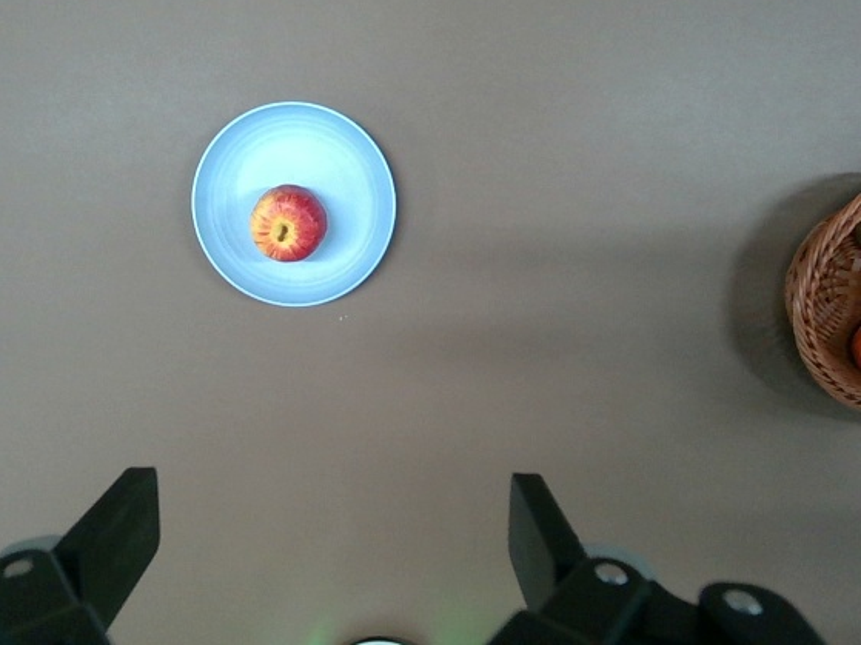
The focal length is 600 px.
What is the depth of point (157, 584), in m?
0.690
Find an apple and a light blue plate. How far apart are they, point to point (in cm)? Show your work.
Apple: pixel (287, 222), depth ~ 54.8 cm
Light blue plate: pixel (308, 145), depth ~ 59.0 cm
Difference across the image ~ 8.2 cm
Depth difference = 59.0 - 54.8 = 4.2 cm
Straight-line distance = sqrt(difference across the image**2 + depth difference**2) = sqrt(8.2**2 + 4.2**2) = 9.2 cm
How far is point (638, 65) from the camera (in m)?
0.580
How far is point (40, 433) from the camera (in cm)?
65.7
